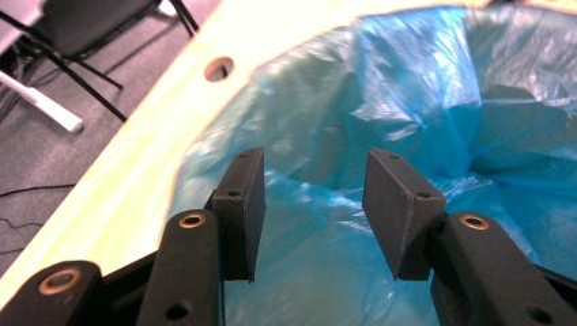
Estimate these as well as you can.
Which is closer: the spot at pixel column 169, row 234, the spot at pixel column 128, row 50?
a: the spot at pixel column 169, row 234
b: the spot at pixel column 128, row 50
a
Which is closer: the spot at pixel column 411, row 212, the spot at pixel column 41, row 197?
a: the spot at pixel column 41, row 197
b: the spot at pixel column 411, row 212
b
Which is closer: the spot at pixel column 168, row 203, the spot at pixel column 41, row 82?
a: the spot at pixel column 41, row 82
b: the spot at pixel column 168, row 203
b
What depth would a depth sensor at the camera report for the spot at pixel column 147, row 269?
a: 28.4 centimeters
b: 13.8 centimeters
c: 6.7 centimeters
d: 58.4 centimeters
c
